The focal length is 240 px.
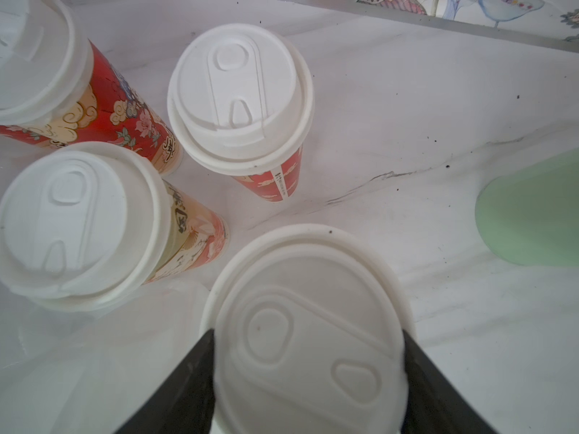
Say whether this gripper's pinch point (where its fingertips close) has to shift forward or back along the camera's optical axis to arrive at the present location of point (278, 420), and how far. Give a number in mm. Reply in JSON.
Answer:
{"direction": "back", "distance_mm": 20}

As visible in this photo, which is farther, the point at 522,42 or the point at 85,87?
the point at 522,42

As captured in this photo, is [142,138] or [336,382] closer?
[336,382]

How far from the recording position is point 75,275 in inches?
5.01

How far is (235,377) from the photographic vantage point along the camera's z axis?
0.269 ft

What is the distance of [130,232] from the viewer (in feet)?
0.421

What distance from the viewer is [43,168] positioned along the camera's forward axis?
0.449 feet

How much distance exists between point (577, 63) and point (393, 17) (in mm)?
254

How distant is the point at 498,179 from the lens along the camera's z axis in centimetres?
27.9

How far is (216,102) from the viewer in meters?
0.134

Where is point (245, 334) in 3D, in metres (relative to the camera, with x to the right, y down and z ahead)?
(-0.015, 0.037, 0.086)

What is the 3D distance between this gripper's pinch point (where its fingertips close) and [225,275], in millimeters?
41

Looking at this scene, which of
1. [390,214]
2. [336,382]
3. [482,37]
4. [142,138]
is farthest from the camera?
[482,37]

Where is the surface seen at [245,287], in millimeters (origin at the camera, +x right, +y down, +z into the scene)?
(-16, 24, 93)

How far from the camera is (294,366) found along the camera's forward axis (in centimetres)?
8.0

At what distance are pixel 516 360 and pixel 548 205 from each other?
0.173 m

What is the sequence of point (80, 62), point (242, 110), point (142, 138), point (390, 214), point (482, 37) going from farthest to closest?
1. point (482, 37)
2. point (390, 214)
3. point (142, 138)
4. point (80, 62)
5. point (242, 110)

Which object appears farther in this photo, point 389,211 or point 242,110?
point 389,211

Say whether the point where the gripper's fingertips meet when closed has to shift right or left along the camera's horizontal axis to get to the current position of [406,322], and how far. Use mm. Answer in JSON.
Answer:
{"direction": "right", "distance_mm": 37}

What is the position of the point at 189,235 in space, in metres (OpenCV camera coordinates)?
(-0.073, 0.012, 0.185)

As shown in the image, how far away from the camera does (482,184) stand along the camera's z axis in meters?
0.290

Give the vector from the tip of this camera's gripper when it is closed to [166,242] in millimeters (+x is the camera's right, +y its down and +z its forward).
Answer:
(-76, -34, 48)

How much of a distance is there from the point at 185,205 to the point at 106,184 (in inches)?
2.17

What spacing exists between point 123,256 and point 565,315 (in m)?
0.433

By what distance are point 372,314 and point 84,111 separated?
0.227 meters

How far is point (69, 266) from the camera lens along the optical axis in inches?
5.05

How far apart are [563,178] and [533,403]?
0.763ft
